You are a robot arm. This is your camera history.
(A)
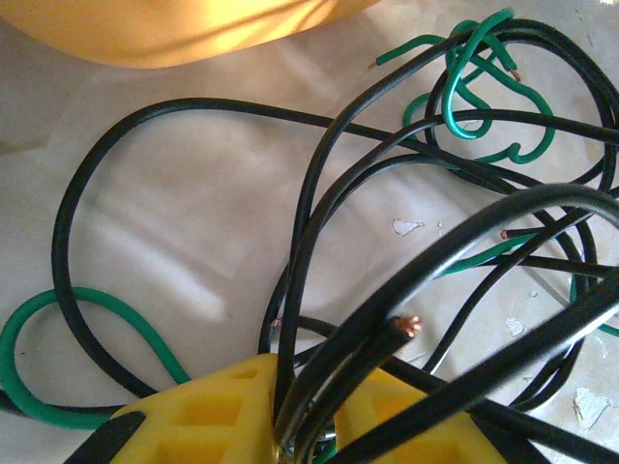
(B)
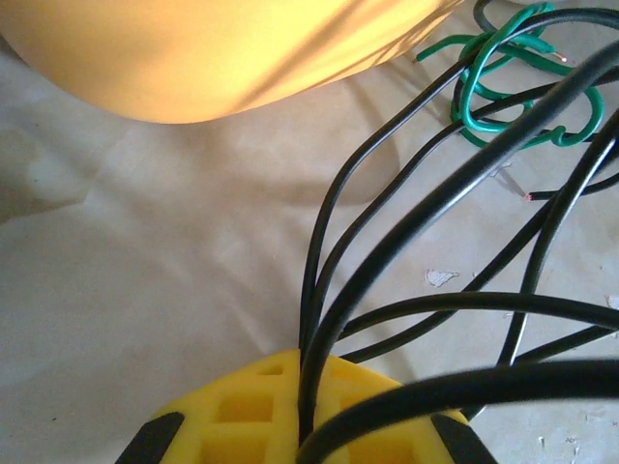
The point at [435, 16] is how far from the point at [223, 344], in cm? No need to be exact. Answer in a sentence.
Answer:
The direct distance between the point at [223, 344] and the point at [435, 16] works out to 11cm.
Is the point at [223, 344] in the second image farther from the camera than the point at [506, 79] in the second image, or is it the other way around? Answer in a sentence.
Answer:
Comparing the point at [223, 344] in the second image with the point at [506, 79] in the second image, the object at greater depth is the point at [506, 79] in the second image.
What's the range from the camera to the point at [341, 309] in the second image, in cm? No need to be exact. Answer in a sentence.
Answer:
The camera depth at the point at [341, 309] in the second image is 6cm.
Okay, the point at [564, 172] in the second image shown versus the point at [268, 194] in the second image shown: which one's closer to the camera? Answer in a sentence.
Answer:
In the depth comparison of the point at [564, 172] in the second image shown and the point at [268, 194] in the second image shown, the closer one is the point at [268, 194] in the second image shown.
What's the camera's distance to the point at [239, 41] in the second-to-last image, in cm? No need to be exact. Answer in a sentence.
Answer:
Looking through the camera, the point at [239, 41] in the second-to-last image is about 11cm away.
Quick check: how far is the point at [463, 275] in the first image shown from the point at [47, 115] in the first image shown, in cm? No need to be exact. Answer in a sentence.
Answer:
The point at [463, 275] in the first image shown and the point at [47, 115] in the first image shown sit about 13cm from each other.
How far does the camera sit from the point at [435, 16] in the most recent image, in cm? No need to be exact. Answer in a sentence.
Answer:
Relative to the camera, the point at [435, 16] in the most recent image sits at a depth of 11cm.
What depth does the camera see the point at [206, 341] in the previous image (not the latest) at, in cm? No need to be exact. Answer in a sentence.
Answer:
The point at [206, 341] in the previous image (not the latest) is at a depth of 10cm.
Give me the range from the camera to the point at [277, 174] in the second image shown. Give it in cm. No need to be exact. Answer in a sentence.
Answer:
The camera is separated from the point at [277, 174] in the second image shown by 11cm.
